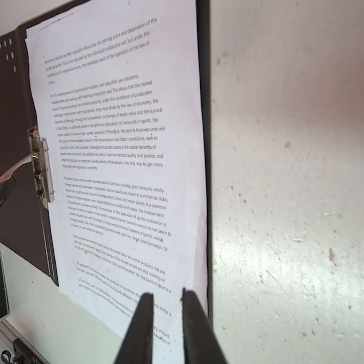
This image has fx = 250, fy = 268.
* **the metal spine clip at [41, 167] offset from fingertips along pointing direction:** 0.216 m
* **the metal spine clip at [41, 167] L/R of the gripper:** left
